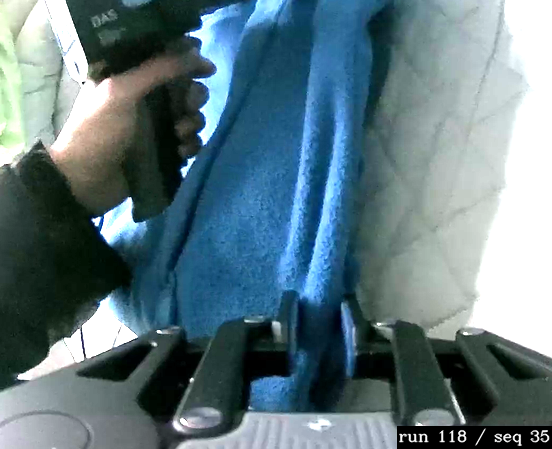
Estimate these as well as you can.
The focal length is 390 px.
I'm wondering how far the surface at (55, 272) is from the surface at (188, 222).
9.1cm
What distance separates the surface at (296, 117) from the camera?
21.5cm
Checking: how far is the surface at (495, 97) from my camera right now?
19.2cm
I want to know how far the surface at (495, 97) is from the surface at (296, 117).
11.7cm
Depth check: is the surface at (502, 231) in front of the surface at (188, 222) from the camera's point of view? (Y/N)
Y
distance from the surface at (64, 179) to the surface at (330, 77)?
16.7cm
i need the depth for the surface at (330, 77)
20.4cm
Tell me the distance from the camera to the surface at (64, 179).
21.2cm
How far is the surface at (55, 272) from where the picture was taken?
21.2cm
